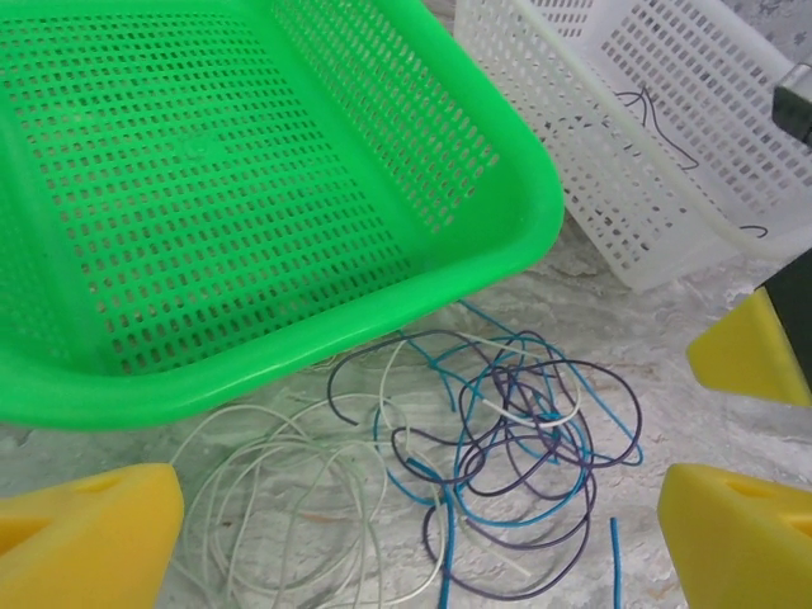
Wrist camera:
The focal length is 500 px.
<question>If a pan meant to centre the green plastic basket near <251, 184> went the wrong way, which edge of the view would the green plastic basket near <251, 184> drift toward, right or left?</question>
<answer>left</answer>
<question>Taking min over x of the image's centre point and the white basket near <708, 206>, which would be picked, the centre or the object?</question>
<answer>the centre</answer>
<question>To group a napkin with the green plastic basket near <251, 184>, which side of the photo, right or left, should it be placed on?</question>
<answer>left</answer>
